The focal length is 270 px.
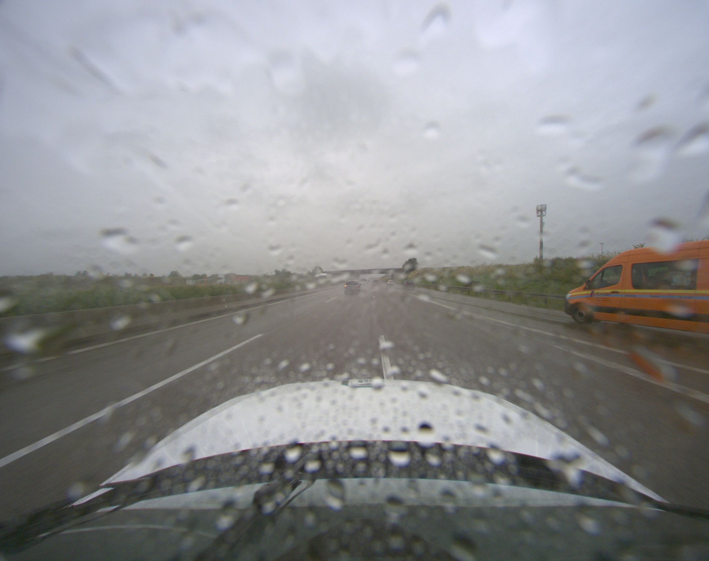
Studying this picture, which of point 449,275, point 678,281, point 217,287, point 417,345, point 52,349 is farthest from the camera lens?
point 449,275

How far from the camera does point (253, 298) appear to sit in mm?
18398

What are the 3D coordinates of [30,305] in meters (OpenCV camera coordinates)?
(-8.24, 0.66, 6.65)

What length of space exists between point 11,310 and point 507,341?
1203 cm

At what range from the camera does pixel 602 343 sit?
6.23 metres

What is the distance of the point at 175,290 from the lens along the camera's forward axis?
1201 centimetres

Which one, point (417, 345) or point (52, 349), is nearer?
point (417, 345)

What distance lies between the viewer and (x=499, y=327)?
7.98 m

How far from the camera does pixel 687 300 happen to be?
676 centimetres

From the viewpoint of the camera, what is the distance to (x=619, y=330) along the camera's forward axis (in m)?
8.17

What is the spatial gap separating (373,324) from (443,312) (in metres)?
4.60

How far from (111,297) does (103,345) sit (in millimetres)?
2991

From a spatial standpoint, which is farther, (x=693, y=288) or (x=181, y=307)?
(x=181, y=307)

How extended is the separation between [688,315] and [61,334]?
16.1 meters

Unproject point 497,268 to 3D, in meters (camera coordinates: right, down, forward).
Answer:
(18.28, -1.44, 35.15)

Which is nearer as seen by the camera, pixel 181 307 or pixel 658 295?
pixel 658 295

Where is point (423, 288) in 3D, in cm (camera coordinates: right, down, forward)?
(1038, 151, 4338)

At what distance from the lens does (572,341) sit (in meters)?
6.31

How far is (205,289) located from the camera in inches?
554

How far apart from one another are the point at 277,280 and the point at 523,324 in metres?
22.9

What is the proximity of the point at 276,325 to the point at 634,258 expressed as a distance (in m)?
11.5

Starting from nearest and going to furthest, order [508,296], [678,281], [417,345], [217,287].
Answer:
1. [417,345]
2. [678,281]
3. [217,287]
4. [508,296]

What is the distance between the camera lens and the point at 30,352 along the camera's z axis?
6.19m
